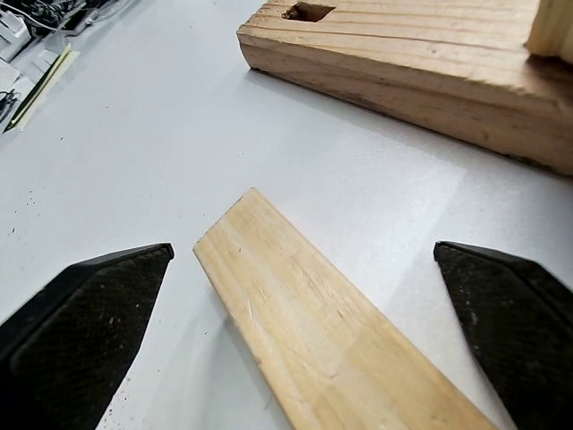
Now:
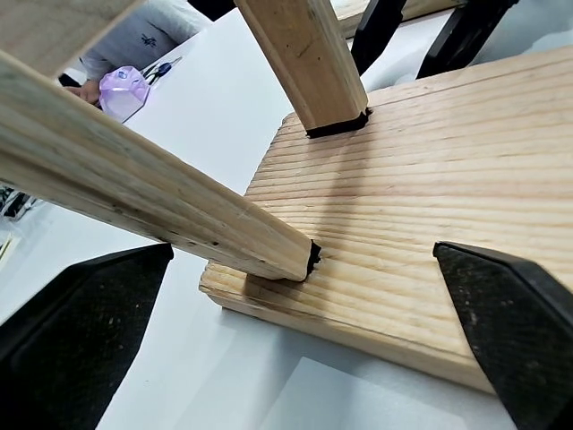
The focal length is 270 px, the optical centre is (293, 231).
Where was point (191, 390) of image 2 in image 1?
[297, 177]
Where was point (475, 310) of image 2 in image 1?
on the gripper
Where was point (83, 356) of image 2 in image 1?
on the gripper
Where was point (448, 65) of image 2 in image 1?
out of view
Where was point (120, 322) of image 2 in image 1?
on the gripper
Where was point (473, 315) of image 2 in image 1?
on the gripper
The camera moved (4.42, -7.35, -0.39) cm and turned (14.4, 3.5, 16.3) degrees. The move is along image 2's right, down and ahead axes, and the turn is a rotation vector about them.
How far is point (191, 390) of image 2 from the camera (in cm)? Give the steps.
Same point in image 1: (297, 177)
Lens distortion: small
Without the rotation = (297, 177) rotated by (-14.4, -3.5, -16.3) degrees = (275, 248)
Shift in y = 248 − 390 = -142 px
Pixels from centre = 248 − 231 = 17 px
Depth = (focal length × move down − pixels from centre × move ahead) / shift = (270 × (-7.35) − 17 × (-0.39)) / (-142) = (-1984.5 − (-6.63)) / (-142) = -1977.87 / (-142) = 13.9 cm
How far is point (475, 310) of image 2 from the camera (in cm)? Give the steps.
Same point in image 1: it moves with the camera, so can't triangulate
Depth by eye ≈ 7.2 cm
